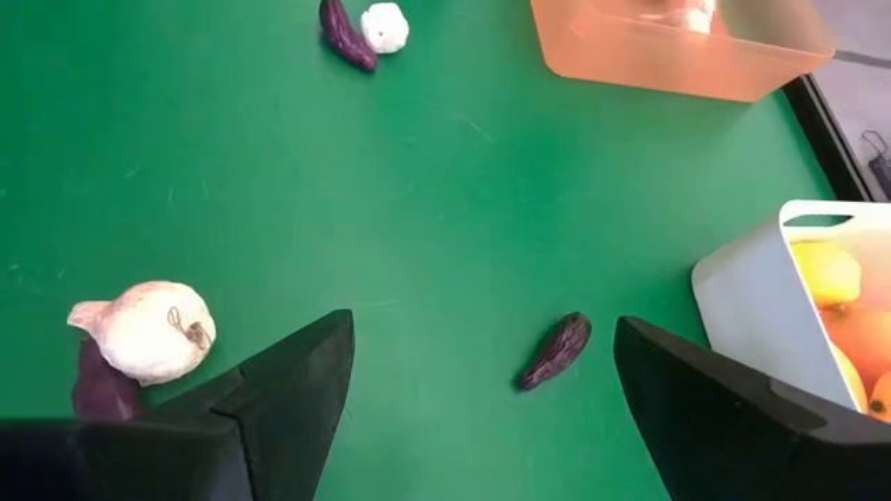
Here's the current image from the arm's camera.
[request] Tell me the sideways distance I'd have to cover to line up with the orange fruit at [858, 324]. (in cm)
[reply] Right by 25.6 centimetres.
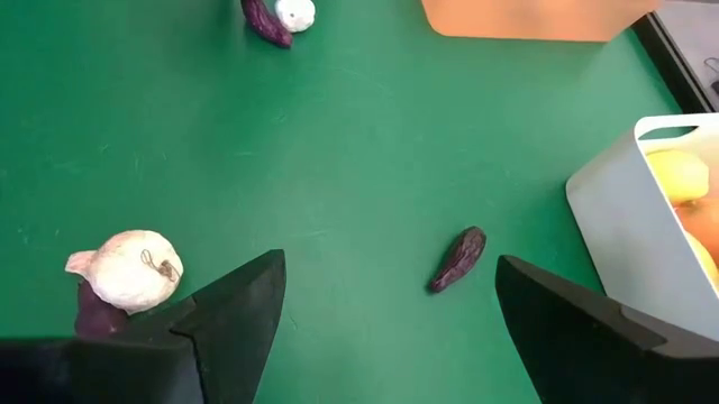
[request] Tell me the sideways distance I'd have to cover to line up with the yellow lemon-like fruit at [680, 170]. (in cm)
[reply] Right by 25.3 centimetres.
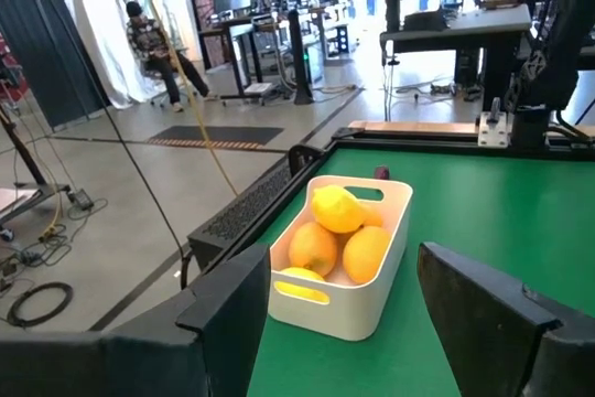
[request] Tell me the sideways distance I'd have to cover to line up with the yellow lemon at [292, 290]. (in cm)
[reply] Left by 3.1 centimetres.
